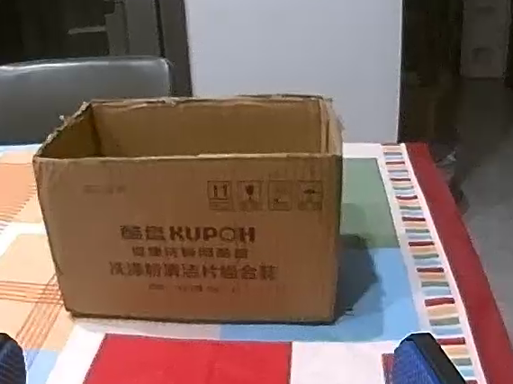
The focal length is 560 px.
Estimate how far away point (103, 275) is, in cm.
44.2
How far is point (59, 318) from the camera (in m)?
0.473
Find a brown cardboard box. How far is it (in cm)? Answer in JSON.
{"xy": [177, 207], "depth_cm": 40.3}
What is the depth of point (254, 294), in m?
0.430
